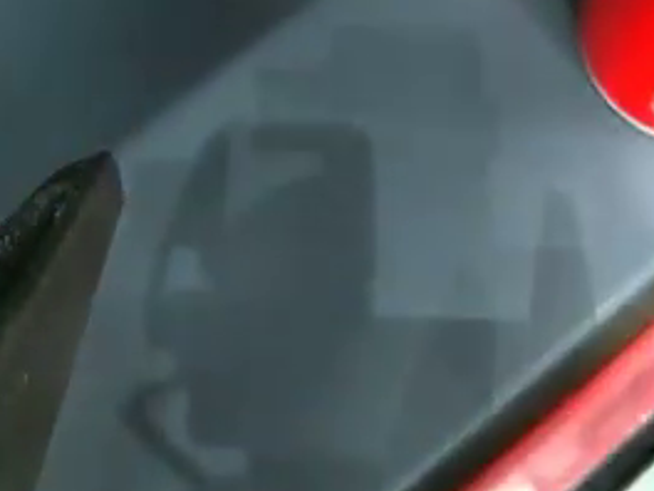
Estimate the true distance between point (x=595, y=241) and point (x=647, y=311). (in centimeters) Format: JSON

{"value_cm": 2.2}

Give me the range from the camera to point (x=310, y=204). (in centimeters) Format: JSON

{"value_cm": 22.0}

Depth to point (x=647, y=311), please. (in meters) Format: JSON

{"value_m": 0.207}

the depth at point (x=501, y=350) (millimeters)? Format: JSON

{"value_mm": 207}

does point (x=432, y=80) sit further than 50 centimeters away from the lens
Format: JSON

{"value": false}

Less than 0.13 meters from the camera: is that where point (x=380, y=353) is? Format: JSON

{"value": false}

